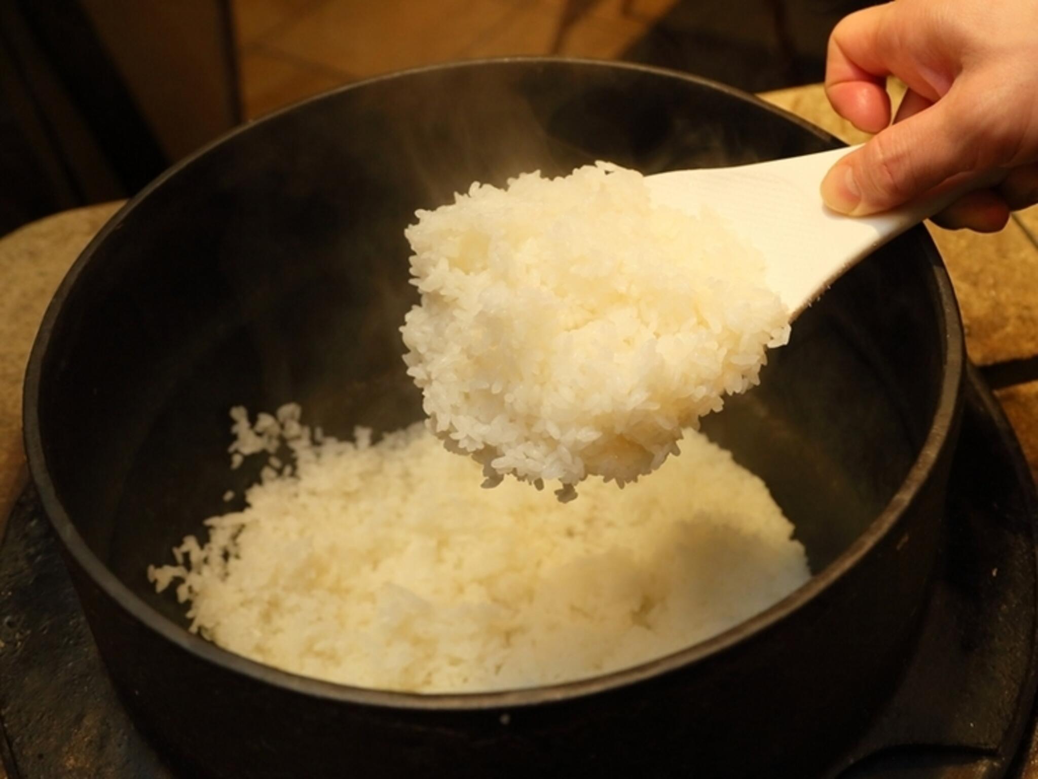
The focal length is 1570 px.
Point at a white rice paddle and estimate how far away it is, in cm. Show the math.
Location: (798, 218)
Edge pixels: (655, 200), (995, 181)
Size in pixels = √((995 − 655)² + (200 − 181)²) = 341 px
Real size ≈ 9.8 cm
Distance = focal length × real size ÷ size in pixels = 1570 × 9.8 ÷ 341 = 45.1 cm
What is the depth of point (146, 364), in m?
0.506
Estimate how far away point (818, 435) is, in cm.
53.5
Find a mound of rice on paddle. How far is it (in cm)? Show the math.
Location: (581, 325)
Edge pixels: (404, 334), (787, 316)
Size in pixels = √((787 − 404)² + (334 − 316)²) = 383 px
Real size ≈ 10.5 cm
Distance = focal length × real size ÷ size in pixels = 1570 × 10.5 ÷ 383 = 43.0 cm
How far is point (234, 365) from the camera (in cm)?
55.3
